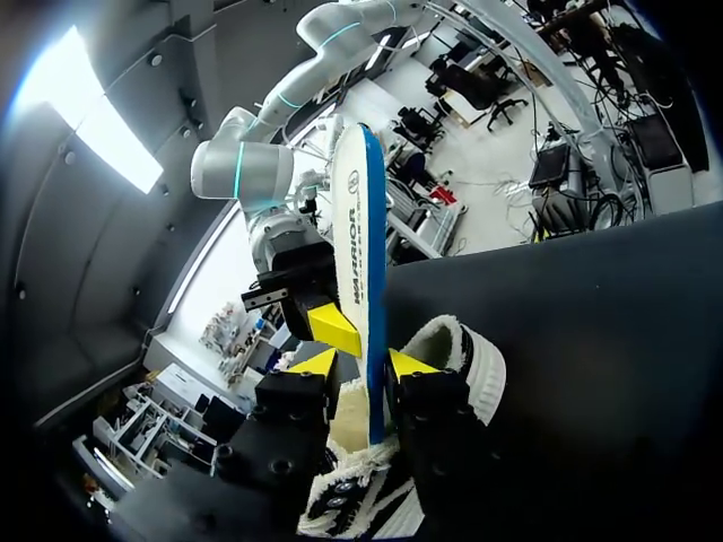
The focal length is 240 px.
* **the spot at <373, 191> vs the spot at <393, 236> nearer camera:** the spot at <373, 191>
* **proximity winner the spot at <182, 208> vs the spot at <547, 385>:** the spot at <547, 385>
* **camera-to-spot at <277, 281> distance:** 203 mm
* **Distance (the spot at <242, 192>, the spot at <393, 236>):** 1942 mm
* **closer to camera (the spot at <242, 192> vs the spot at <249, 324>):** the spot at <242, 192>
